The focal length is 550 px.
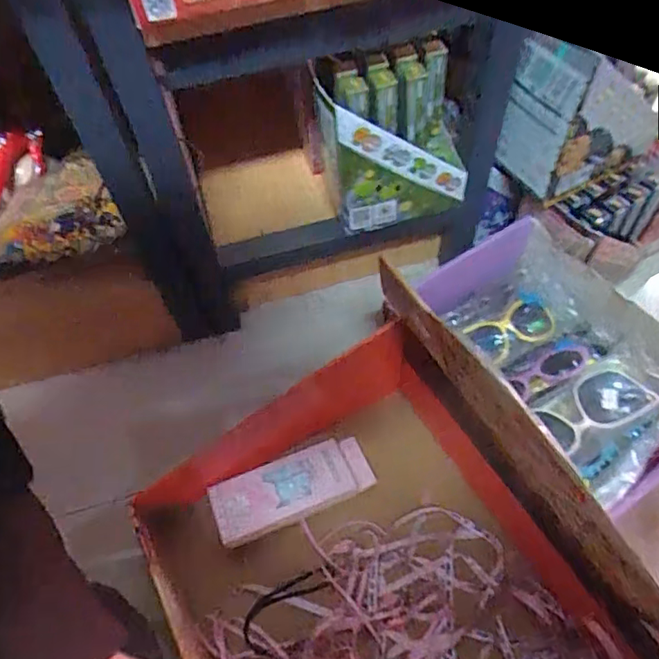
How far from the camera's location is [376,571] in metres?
0.517

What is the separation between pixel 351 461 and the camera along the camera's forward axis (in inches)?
22.05

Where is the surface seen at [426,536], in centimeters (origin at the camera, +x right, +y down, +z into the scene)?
(9.4, 20.0, 53.7)

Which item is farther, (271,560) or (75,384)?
(75,384)

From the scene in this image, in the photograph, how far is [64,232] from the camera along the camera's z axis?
0.538 metres

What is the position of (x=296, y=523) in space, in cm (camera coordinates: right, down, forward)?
(-3.2, 18.9, 53.7)

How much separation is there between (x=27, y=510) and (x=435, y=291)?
0.427 m

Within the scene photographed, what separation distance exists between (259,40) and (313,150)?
20.6 cm

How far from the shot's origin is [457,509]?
55.0cm

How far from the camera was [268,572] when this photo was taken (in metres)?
0.524

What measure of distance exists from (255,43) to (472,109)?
0.761ft

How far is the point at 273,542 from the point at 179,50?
437 mm

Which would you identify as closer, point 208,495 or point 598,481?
point 598,481

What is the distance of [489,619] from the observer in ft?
1.630

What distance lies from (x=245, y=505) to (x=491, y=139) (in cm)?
43.5

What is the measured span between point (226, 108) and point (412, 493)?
45.1 centimetres

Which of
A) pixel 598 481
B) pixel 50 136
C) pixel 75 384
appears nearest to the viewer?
pixel 598 481

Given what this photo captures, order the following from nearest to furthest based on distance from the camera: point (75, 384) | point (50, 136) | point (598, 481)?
point (598, 481)
point (50, 136)
point (75, 384)

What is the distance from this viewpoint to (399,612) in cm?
49.8

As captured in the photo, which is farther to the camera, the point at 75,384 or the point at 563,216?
the point at 75,384

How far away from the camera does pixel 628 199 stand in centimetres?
55.1

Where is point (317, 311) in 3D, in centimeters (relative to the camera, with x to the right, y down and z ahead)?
(-1.4, -2.1, 65.4)

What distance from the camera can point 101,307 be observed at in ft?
2.035
